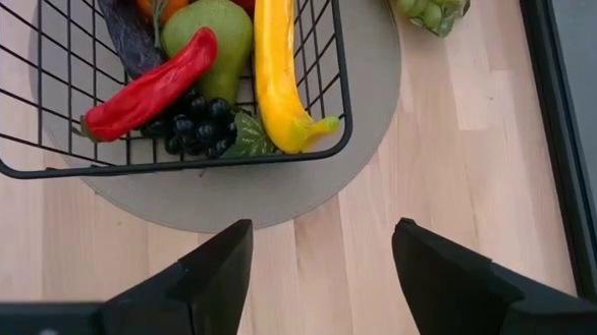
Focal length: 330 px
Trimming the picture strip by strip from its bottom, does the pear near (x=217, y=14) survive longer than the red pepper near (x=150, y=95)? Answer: yes
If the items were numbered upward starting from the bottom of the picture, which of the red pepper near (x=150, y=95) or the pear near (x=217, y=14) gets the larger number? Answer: the pear
